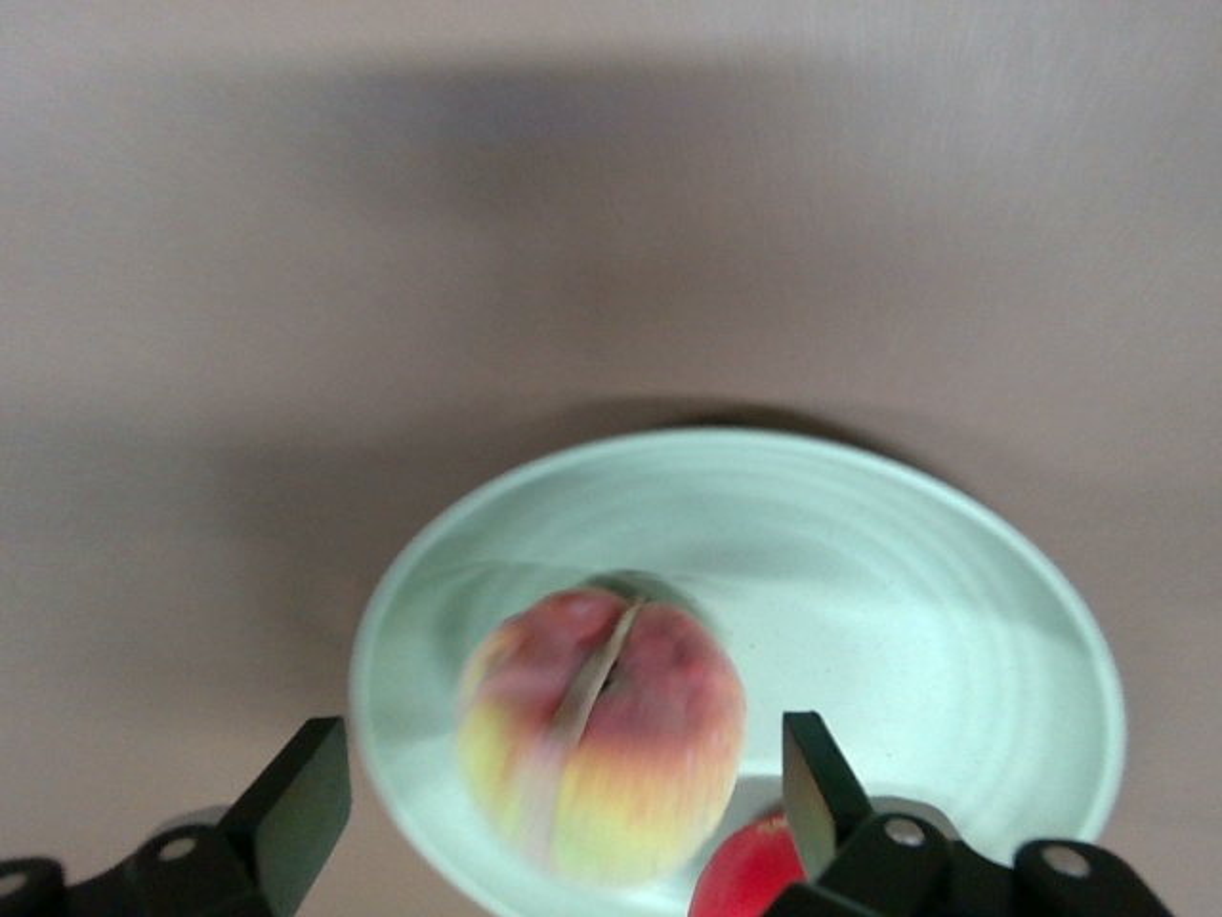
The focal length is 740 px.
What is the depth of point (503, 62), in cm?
17.3
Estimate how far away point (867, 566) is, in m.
0.211
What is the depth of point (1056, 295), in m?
0.180
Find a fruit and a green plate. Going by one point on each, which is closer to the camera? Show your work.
Fruit: at (600, 702), depth ≈ 18.2 cm
Green plate: at (867, 597), depth ≈ 21.6 cm
Depths: 18.2 < 21.6
Answer: fruit
